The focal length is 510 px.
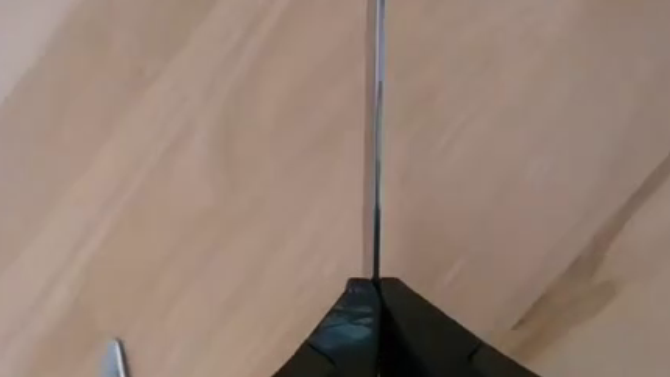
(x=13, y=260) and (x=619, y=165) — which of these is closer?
(x=619, y=165)

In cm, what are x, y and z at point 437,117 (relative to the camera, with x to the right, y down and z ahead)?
(3.1, -2.1, 15.4)

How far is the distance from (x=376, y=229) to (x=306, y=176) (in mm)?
28

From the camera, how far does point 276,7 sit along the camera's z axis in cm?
17.1

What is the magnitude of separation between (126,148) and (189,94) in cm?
2.9

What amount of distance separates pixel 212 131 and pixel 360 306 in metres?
0.102

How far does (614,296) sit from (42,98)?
20.1 cm

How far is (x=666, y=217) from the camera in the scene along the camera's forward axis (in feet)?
0.449

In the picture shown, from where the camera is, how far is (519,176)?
147 millimetres

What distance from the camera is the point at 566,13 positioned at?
0.496ft

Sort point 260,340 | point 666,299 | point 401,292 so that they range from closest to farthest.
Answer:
1. point 401,292
2. point 666,299
3. point 260,340

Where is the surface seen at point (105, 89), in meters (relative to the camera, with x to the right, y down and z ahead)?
(-0.082, -0.035, 0.181)

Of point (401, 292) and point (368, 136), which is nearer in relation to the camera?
point (401, 292)

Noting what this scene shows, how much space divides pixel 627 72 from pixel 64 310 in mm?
193

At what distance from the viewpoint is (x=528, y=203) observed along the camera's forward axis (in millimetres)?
145

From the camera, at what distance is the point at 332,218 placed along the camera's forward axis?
0.512 feet

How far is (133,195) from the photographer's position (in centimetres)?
17.2

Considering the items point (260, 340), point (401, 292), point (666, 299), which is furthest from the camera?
point (260, 340)

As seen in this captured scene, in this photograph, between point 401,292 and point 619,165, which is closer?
point 401,292

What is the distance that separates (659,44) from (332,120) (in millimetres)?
95

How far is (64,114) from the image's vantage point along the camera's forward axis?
0.599ft

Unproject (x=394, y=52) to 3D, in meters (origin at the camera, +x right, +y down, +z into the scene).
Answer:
(0.019, -0.042, 0.160)

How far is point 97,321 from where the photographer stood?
0.167 meters
